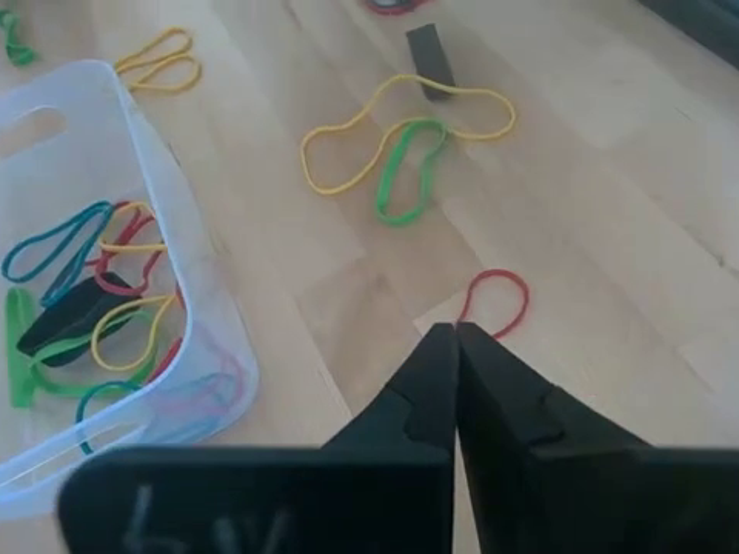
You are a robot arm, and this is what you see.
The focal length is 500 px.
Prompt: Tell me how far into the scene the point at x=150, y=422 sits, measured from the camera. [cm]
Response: 21.4 cm

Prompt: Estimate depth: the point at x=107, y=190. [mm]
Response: 339 mm

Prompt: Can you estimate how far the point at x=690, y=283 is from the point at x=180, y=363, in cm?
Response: 22.7 cm

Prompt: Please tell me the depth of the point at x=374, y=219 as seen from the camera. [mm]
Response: 284 mm

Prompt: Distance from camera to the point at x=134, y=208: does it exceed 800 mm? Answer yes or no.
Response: No

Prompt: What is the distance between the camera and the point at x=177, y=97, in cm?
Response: 36.9 cm

